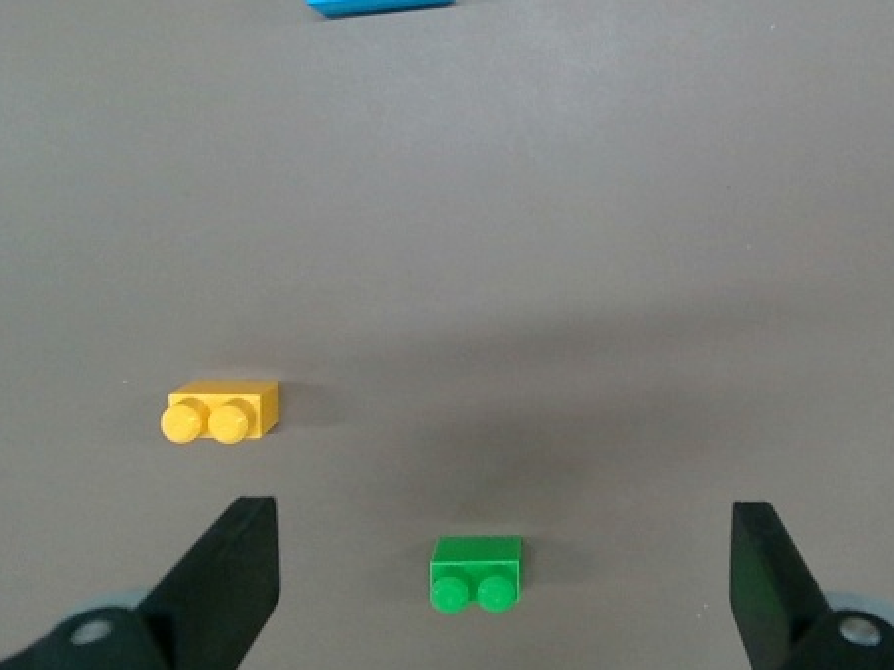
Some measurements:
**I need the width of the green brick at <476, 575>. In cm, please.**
About 6.4 cm.

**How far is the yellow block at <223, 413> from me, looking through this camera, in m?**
About 0.507 m.

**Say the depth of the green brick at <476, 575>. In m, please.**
About 0.529 m.

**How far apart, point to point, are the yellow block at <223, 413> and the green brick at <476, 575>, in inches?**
About 8.1 in.

